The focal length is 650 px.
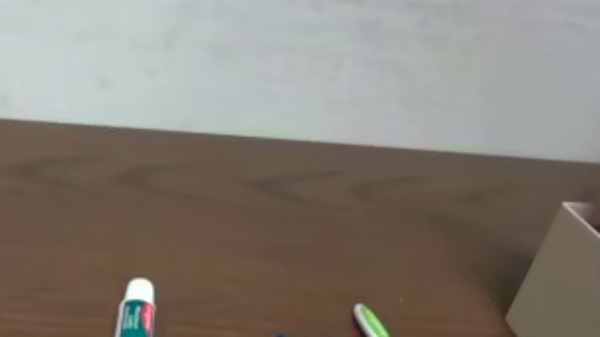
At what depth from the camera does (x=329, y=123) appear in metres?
0.652

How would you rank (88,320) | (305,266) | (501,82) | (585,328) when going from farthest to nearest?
(501,82)
(305,266)
(585,328)
(88,320)

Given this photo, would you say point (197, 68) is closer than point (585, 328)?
No

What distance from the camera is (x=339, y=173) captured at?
60.4 cm

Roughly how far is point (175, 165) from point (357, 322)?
0.744 feet

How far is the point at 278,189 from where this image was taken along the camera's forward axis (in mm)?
550

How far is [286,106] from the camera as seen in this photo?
63.2 cm

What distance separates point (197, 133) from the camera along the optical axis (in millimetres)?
619

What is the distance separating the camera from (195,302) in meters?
0.390

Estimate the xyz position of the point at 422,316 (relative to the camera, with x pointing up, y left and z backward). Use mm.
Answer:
(-97, -78, -432)

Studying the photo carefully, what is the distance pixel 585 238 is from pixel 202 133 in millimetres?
352

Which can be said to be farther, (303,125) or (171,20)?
(303,125)

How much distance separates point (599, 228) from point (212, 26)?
1.122 ft

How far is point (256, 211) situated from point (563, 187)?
0.334 m

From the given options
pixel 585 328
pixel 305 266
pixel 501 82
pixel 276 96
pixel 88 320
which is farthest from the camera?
pixel 501 82

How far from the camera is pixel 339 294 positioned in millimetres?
434

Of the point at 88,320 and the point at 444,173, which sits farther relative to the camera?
the point at 444,173

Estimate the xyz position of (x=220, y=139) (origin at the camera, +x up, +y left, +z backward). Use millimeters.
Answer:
(27, 78, -620)

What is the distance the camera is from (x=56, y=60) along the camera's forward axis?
21.78 inches

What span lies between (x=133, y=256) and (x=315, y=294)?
124 millimetres

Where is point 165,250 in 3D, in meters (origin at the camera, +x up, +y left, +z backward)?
(-0.057, 0.093, -0.434)

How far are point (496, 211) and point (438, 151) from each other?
0.382 feet

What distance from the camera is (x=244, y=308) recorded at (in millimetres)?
397
